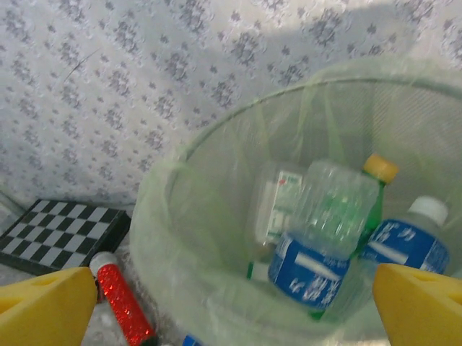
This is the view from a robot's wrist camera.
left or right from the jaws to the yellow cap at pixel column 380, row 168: Right
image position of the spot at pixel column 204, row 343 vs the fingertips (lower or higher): Lower
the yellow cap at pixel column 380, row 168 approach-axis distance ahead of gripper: 7.1 inches
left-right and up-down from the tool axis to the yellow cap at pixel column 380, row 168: Right by 5.7 inches / down by 1.6 inches
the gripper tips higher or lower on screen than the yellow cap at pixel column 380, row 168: Lower
